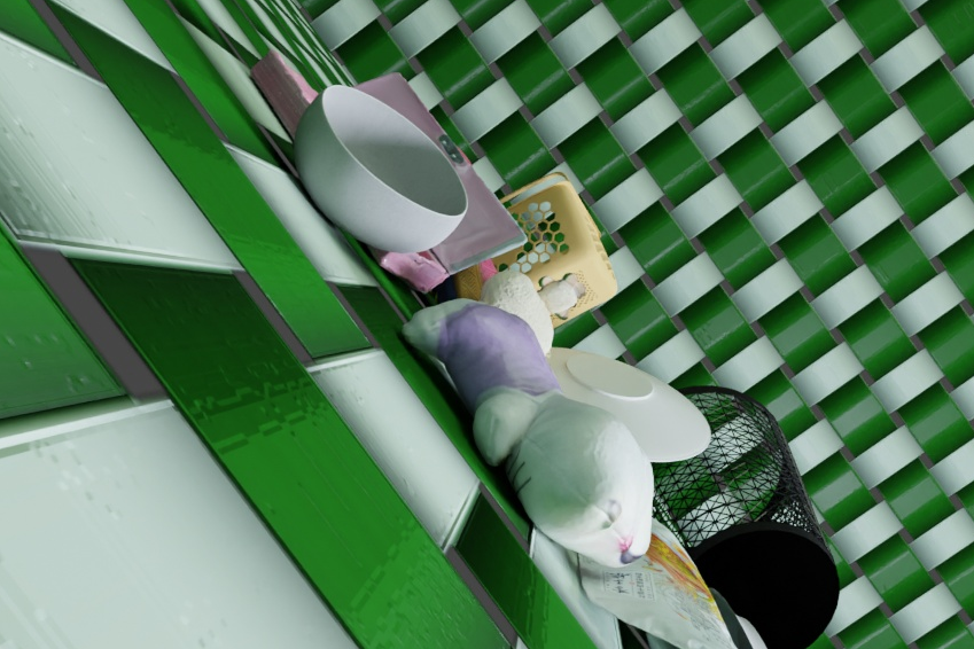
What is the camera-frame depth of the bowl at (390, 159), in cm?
76.9
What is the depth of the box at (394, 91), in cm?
91.5
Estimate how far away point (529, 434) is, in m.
0.672
